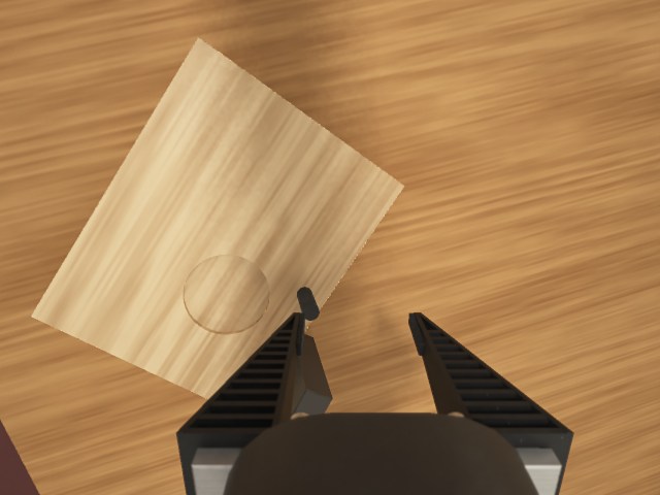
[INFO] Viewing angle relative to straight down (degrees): 17°
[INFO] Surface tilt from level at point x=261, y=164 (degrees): 0°
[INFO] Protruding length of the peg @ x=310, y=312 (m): 0.029 m
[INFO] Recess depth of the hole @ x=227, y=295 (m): 0.004 m
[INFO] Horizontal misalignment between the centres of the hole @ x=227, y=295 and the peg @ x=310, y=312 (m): 0.045 m
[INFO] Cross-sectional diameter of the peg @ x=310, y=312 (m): 0.009 m
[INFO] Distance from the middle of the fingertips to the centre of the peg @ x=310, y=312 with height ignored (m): 0.022 m
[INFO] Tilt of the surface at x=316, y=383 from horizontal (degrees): 90°
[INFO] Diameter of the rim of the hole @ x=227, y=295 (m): 0.049 m
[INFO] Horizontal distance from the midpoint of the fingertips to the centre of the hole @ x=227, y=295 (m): 0.059 m
